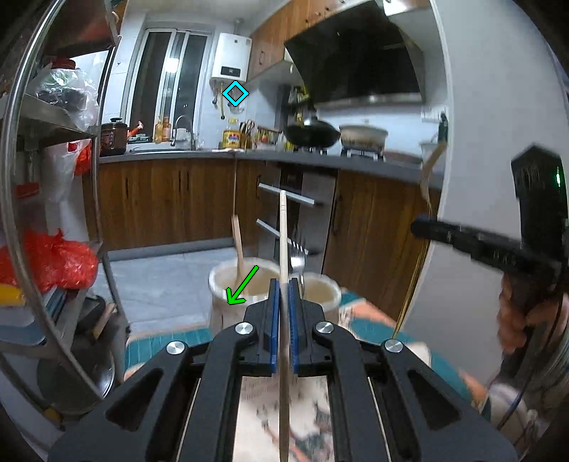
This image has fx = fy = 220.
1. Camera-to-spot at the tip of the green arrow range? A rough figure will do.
~0.2 m
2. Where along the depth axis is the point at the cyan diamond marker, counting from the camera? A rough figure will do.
~1.8 m
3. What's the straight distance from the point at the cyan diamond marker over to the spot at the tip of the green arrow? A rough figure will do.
~2.2 m
